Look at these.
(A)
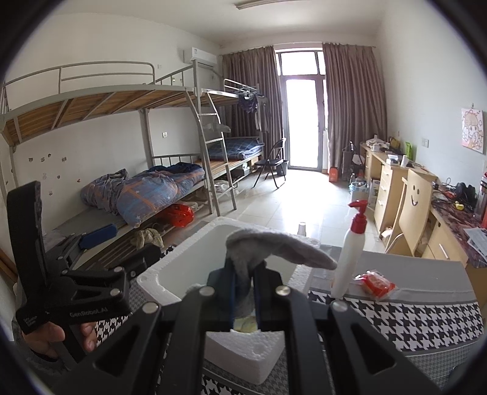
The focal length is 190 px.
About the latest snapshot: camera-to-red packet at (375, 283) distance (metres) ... 0.28
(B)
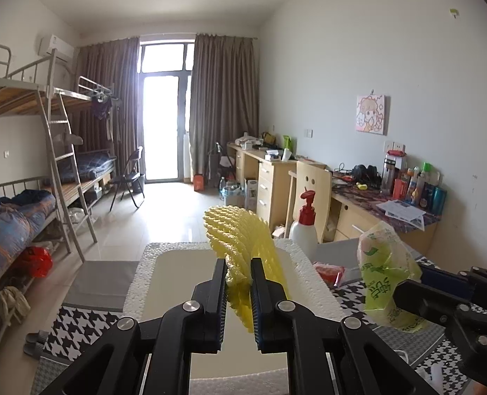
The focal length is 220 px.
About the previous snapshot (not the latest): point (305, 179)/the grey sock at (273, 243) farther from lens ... point (305, 179)
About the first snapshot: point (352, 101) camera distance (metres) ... 2.56
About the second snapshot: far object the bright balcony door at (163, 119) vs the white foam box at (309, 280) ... bright balcony door
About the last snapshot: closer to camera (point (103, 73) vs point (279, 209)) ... point (279, 209)
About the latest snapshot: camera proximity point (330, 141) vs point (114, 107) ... point (330, 141)
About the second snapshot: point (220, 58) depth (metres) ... 3.11
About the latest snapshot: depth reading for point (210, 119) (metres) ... 3.41
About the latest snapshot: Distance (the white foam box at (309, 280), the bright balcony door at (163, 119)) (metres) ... 3.73
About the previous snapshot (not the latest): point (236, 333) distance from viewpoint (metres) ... 0.13
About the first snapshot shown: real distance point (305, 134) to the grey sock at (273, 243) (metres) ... 3.77
